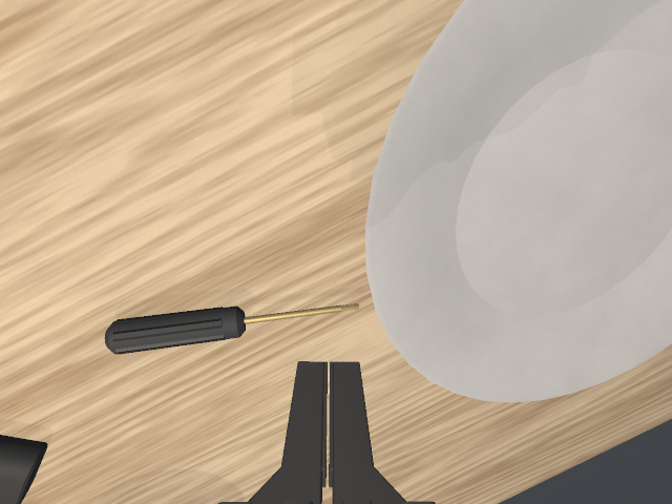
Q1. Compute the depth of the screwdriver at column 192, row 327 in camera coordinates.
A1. 17.0 cm.

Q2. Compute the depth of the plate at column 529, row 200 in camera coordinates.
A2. 19.0 cm.

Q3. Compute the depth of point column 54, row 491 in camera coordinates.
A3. 21.9 cm.

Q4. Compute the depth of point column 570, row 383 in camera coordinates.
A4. 23.8 cm.

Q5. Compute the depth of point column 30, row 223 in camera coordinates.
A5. 15.1 cm.

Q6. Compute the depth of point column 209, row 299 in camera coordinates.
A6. 18.3 cm.

